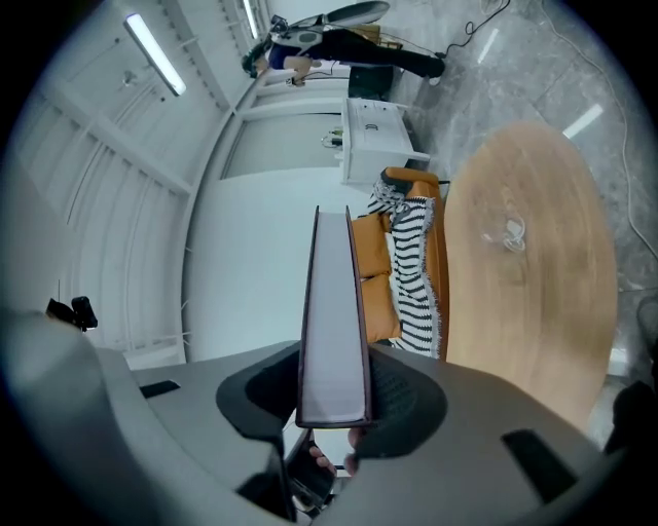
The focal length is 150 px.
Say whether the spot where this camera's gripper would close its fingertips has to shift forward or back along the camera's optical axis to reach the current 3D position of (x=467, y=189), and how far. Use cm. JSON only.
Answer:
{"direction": "forward", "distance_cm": 28.8}

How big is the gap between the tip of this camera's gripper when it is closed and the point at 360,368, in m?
0.038

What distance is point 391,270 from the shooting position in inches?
48.58

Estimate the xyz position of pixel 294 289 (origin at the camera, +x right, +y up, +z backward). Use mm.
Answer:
(-368, -257, -1550)

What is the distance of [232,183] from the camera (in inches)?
72.32

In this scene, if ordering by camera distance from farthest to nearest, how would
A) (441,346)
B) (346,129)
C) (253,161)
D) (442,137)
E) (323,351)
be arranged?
(253,161)
(346,129)
(442,137)
(441,346)
(323,351)

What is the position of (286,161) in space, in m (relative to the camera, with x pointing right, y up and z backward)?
(-0.666, 1.536, -2.044)

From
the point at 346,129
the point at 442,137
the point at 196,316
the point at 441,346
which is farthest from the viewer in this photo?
the point at 196,316

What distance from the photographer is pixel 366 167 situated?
1459mm

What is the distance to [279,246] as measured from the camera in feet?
5.362

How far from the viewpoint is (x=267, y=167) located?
6.705 feet

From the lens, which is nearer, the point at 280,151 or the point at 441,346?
the point at 441,346

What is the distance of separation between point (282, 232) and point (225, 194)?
1111 mm

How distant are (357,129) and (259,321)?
2.226 metres

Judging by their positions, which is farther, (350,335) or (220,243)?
(220,243)

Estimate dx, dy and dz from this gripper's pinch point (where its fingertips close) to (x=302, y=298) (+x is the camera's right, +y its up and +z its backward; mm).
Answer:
(-274, -294, -1424)

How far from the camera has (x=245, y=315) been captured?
152.5cm

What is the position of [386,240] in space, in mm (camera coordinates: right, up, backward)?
(472, 198, -1280)

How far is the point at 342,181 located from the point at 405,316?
1.554m

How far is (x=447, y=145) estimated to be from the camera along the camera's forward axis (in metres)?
0.935

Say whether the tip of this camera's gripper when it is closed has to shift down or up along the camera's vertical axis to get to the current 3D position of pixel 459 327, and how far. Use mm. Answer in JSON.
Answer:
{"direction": "down", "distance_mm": 171}

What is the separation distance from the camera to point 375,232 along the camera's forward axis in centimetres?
128.7

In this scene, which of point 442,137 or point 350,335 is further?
point 442,137

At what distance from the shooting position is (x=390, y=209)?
1.276m

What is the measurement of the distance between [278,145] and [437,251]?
277.8cm

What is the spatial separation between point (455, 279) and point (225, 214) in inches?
91.80

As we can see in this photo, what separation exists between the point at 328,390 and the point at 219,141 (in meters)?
3.704
